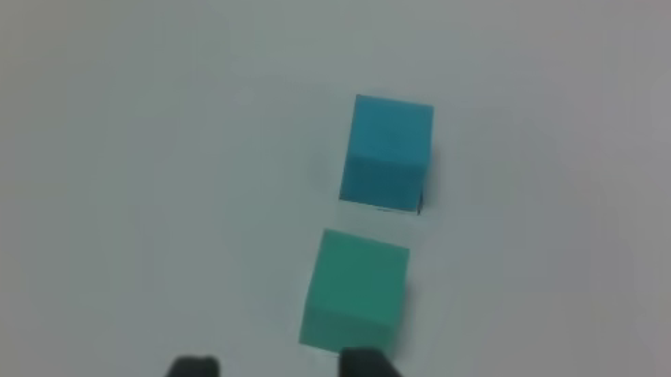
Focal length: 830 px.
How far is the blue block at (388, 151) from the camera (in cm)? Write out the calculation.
Real size: about 5.2 cm
Edge pixels: (380, 205), (397, 101)
Size in the image = sqrt((397 - 380)^2 + (205 - 101)^2) = 105 px
Depth = focal length * real size / size in the image = 830 * 5.2 / 105 = 41.1 cm
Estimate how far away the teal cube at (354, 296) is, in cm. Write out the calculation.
Real size: about 3.9 cm
Edge pixels: (310, 285), (402, 308)
Size in the image = sqrt((402 - 310)^2 + (308 - 285)^2) = 95 px
Depth = focal length * real size / size in the image = 830 * 3.9 / 95 = 34.1 cm
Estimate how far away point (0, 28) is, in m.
0.481
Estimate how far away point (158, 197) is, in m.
0.411
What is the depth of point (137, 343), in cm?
36.1
